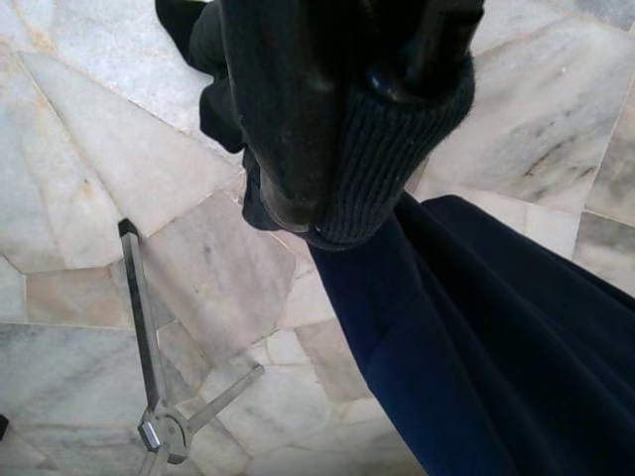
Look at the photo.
(1) Need the camera-distance difference: pixel <255, 374> minus pixel <179, 50>.
Solution: About 266 mm.
(2) Find the distance between pixel <573, 103> and the camera.
Solution: About 697 mm.
(3) Quick one: pixel <128, 171> or pixel <172, 416>, which is farther out from the camera?
Solution: Pixel <128, 171>.
(4) Camera distance of pixel <187, 178>?
Solution: About 686 mm.
(5) Estimate how far from the lens pixel <169, 114> is.
Solution: About 635 mm.
(6) how far is pixel <187, 178> from pixel <169, 114> in real life
Solution: About 109 mm.
